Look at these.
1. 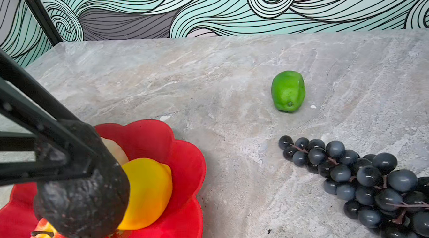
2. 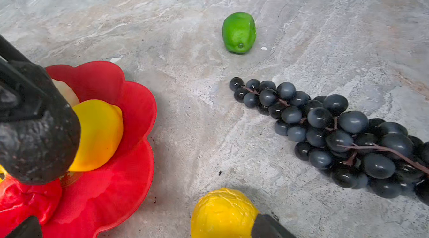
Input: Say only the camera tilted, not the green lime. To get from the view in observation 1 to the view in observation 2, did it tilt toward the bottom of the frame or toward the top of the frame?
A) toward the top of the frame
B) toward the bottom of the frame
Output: B) toward the bottom of the frame
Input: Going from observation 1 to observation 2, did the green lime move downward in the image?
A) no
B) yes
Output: A) no
